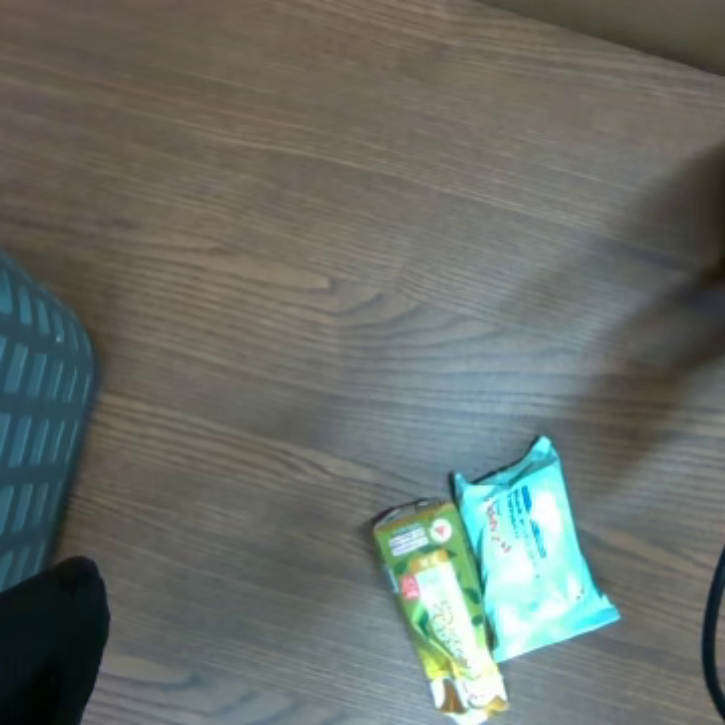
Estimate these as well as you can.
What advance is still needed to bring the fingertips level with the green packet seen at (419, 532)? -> approximately 25.5 cm
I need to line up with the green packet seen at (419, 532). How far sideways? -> 1.2 cm left
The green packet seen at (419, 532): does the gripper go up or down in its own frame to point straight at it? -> down
